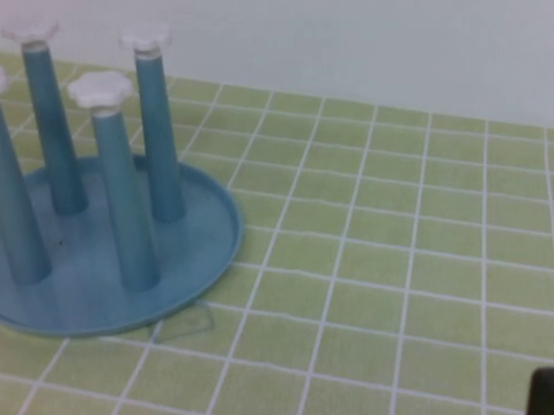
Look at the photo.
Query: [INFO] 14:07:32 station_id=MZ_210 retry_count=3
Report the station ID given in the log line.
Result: The station ID is MZ_210.
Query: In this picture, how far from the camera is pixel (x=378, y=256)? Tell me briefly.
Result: It's roughly 0.447 m from the lens.
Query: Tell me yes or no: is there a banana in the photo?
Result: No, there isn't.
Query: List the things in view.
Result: A blue round base with upright posts topped in white, a green surface with white grid lines, a pale wall, and a dark object at the lower right edge are in view.
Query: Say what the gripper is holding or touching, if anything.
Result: The gripper doesn't appear to be holding or touching anything.
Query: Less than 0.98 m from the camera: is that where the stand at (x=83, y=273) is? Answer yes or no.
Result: yes
